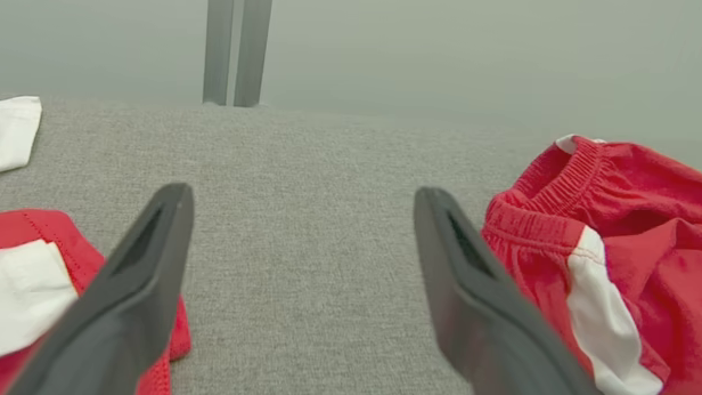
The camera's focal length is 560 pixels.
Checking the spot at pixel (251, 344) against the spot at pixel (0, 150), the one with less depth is the spot at pixel (251, 344).
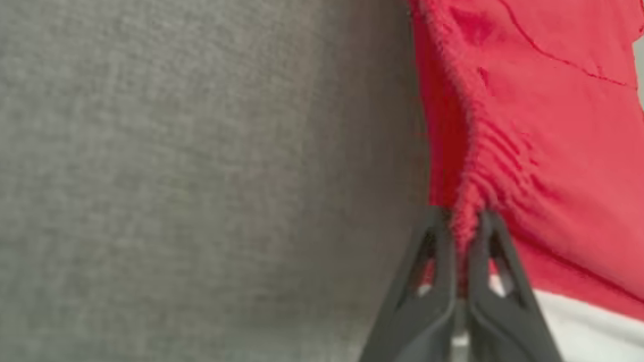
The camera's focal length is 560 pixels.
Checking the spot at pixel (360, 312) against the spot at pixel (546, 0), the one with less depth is the spot at pixel (360, 312).
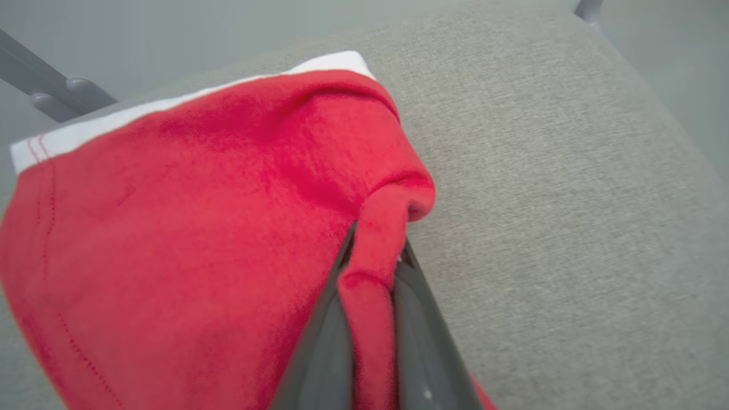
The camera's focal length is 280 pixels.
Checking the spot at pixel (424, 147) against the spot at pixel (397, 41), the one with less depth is the spot at pixel (424, 147).
